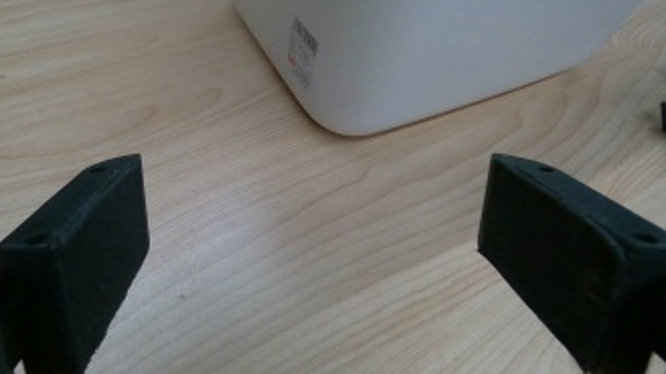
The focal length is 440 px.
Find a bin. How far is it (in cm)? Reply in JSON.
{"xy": [450, 11], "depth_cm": 19.4}
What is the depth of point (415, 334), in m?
0.204
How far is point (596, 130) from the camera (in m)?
0.305
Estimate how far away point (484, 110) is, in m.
0.302
